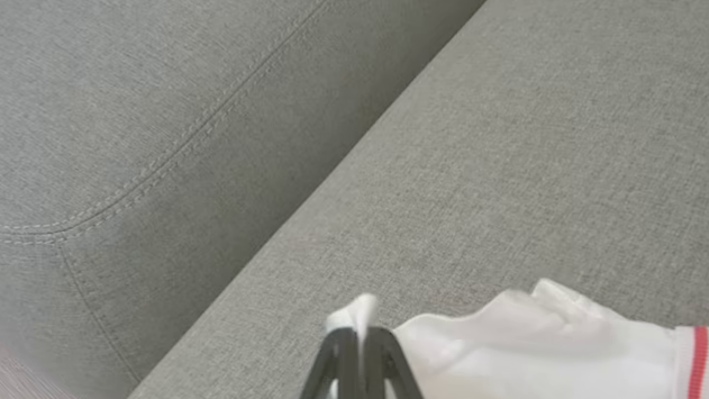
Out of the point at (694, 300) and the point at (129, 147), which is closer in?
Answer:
the point at (694, 300)
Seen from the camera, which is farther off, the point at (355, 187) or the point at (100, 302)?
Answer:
The point at (100, 302) is farther.
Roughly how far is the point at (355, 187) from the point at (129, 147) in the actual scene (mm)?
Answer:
That's roughly 146 millimeters.
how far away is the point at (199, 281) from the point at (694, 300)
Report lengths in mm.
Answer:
Roughly 262 millimeters.
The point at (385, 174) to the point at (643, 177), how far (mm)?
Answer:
About 104 millimeters apart.
